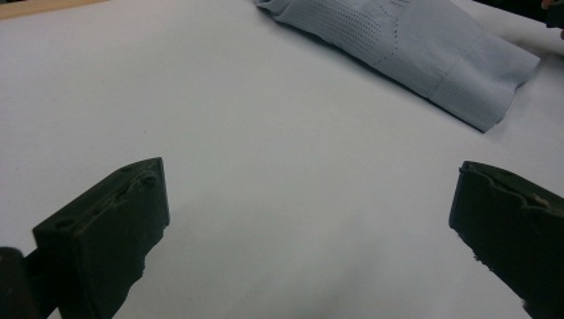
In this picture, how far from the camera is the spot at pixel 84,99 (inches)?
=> Looks like 8.5 inches.
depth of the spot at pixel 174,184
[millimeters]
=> Roughly 174 millimeters.
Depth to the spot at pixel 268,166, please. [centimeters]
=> 19.1 centimeters or so.
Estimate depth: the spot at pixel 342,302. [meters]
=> The spot at pixel 342,302 sits about 0.138 meters away.
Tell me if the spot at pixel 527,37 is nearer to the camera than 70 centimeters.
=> Yes
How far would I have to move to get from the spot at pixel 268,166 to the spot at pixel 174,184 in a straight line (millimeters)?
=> roughly 59 millimeters
